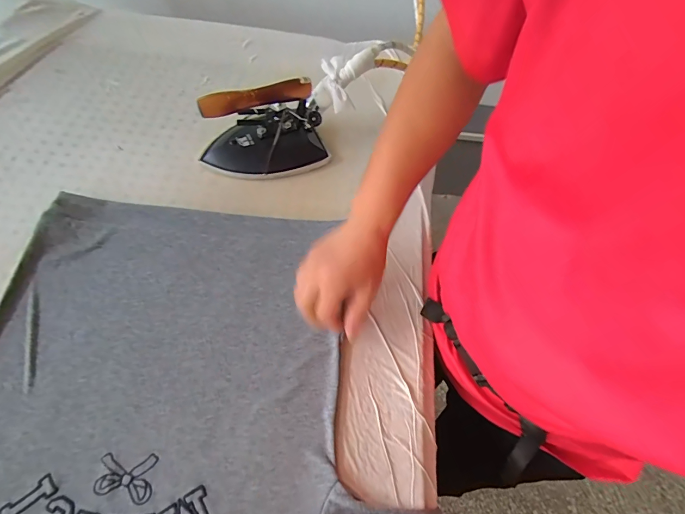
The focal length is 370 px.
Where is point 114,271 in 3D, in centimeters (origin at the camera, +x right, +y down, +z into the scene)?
(-31.5, 2.0, 50.7)

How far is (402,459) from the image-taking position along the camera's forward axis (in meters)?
0.412

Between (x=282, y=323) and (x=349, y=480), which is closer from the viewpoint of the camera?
(x=349, y=480)

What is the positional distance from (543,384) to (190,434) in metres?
0.364

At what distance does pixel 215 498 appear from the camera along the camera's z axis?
38.0cm

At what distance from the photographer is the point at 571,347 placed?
0.251 meters

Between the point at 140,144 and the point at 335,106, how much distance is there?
35.2cm

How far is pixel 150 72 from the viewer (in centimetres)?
72.8

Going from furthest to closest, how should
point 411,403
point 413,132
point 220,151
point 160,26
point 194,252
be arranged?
1. point 160,26
2. point 220,151
3. point 194,252
4. point 411,403
5. point 413,132

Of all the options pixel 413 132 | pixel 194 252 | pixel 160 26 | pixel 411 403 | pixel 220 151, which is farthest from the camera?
pixel 160 26

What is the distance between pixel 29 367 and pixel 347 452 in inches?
15.39

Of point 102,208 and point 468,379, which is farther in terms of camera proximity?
point 102,208

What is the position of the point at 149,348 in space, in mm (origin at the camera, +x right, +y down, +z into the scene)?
(-239, 114, 454)

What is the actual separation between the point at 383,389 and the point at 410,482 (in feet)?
0.334

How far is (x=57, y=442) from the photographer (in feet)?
1.311

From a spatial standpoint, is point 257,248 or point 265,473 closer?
point 265,473

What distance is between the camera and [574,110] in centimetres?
21.7

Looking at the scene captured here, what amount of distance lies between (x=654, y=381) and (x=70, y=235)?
0.664 metres

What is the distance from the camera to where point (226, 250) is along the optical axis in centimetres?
53.3

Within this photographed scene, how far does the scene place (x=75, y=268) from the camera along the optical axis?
0.510 metres

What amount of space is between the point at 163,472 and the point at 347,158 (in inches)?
20.25

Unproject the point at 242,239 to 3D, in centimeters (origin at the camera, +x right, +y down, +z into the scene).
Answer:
(-14.8, -2.6, 54.3)

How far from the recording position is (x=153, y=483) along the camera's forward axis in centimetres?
38.4
